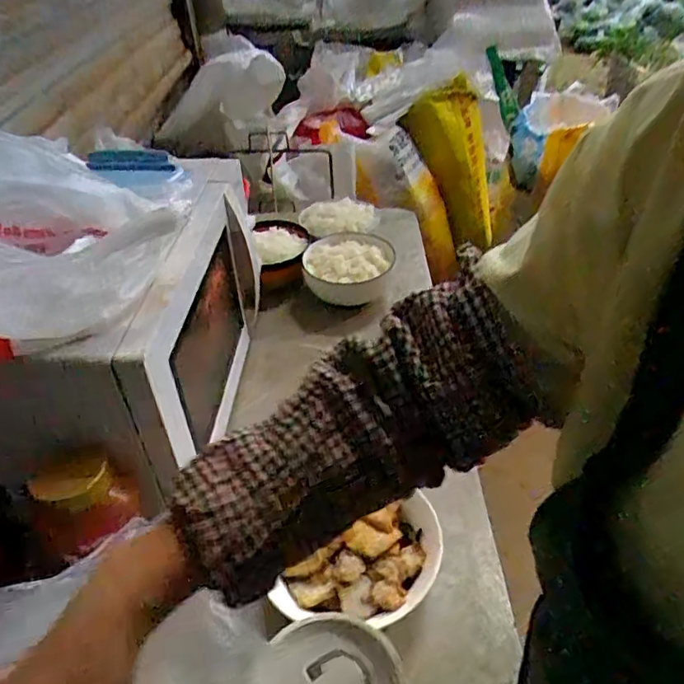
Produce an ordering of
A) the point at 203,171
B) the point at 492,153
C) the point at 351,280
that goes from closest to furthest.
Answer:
1. the point at 203,171
2. the point at 351,280
3. the point at 492,153

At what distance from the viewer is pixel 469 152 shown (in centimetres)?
206.0

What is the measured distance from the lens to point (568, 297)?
27.7 cm

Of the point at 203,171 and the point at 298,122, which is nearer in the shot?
the point at 203,171

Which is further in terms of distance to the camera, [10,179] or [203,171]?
[203,171]

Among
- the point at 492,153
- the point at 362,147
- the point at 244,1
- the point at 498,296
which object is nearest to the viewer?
the point at 498,296

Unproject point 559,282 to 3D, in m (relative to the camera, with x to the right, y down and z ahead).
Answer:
(0.106, -0.029, 0.275)

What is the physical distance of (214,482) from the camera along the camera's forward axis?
29.9cm

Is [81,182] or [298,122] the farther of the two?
[298,122]

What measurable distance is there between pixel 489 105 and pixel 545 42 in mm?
422

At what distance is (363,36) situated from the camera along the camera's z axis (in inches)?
81.58

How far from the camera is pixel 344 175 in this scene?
6.019 feet

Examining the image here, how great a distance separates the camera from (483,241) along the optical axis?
2.310 m

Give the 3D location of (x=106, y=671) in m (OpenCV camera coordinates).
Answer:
(-0.111, 0.156, 0.266)

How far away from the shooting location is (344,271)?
92.9 centimetres

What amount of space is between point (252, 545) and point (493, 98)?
7.039 ft

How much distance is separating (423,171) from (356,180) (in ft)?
0.868

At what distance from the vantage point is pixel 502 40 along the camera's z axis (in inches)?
82.35

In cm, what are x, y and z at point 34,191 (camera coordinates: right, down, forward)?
(-32.5, -15.9, 59.3)

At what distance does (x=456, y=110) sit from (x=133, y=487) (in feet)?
5.860

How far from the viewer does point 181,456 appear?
58.0 centimetres

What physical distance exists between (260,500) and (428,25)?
223.6 cm

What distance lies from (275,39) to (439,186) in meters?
0.739
